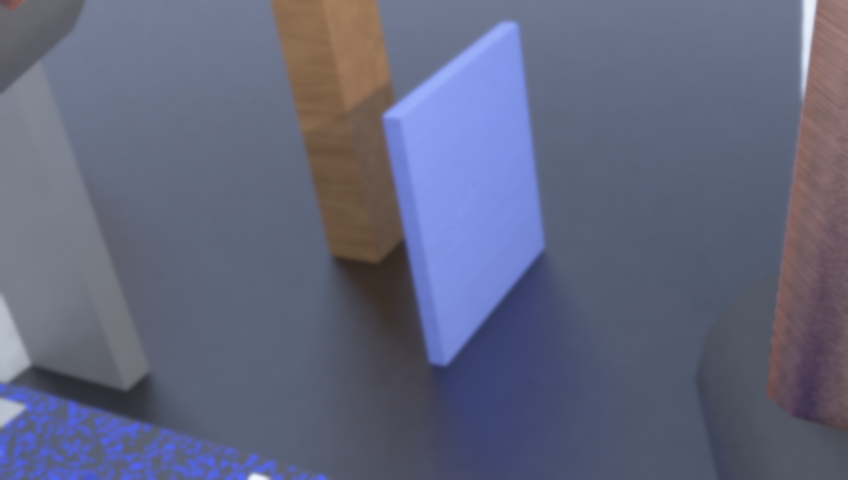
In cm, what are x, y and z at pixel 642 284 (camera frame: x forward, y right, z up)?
(211.4, 43.8, -8.9)

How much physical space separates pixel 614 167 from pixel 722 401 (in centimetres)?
230.4

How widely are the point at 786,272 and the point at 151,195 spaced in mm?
2737

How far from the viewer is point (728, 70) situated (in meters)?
2.99

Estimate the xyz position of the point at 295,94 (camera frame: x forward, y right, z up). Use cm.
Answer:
(222.3, -27.1, 30.7)

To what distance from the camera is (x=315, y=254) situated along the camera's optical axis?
243.9cm

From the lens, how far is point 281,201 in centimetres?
271.4

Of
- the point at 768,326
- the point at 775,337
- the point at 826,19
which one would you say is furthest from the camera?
the point at 768,326

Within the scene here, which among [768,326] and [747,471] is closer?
[747,471]

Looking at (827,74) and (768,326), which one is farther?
(768,326)

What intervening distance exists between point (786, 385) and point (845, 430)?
2.1cm

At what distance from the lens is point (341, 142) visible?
7.303ft

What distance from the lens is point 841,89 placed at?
23.5 centimetres

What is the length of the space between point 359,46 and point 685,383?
94.7 centimetres

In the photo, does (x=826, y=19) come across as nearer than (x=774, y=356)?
Yes

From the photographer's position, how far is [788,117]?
2.67 m

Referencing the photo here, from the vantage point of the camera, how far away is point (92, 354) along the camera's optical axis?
2.07 metres

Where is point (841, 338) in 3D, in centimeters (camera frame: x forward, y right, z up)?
(25.8, 10.2, -2.4)

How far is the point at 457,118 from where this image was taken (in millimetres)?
1895

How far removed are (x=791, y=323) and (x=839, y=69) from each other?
7.2cm

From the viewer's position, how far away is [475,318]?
80.92 inches

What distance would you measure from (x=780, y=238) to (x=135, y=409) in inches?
52.77

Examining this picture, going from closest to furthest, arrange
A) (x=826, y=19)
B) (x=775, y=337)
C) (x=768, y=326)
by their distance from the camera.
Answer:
(x=826, y=19)
(x=775, y=337)
(x=768, y=326)
